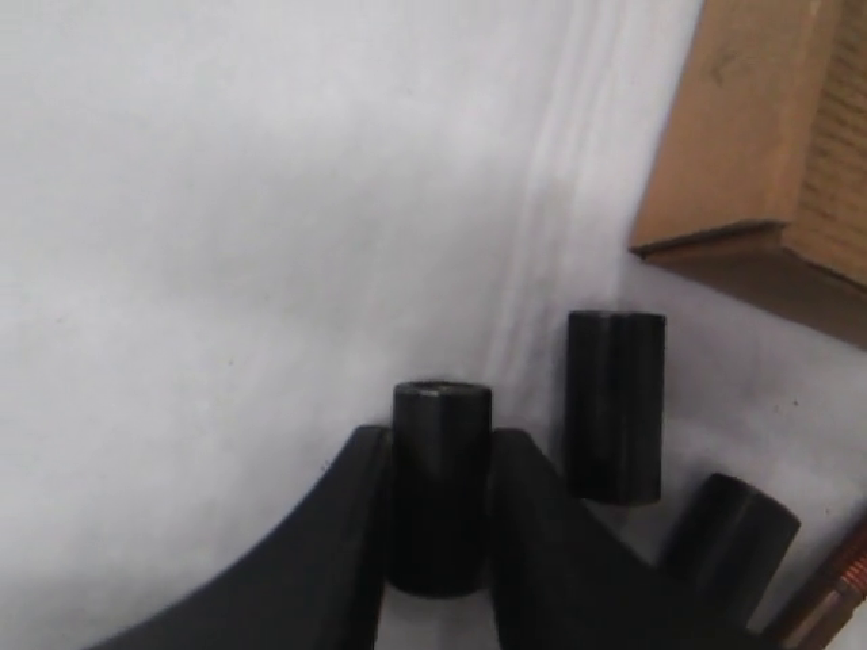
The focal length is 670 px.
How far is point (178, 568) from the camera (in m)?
0.116
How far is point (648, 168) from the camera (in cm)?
13.5
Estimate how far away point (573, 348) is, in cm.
12.1
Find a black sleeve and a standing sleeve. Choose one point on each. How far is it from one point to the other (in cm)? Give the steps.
Black sleeve: pixel (442, 475), depth ≈ 10.9 cm
Standing sleeve: pixel (615, 405), depth ≈ 11.8 cm
Gap in the image plane ≈ 3.2 cm
Depth gap = 11.8 − 10.9 = 0.9 cm
Distance = √(gap in the image plane² + depth gap²) = √(3.2² + 0.9²) = 3.3 cm
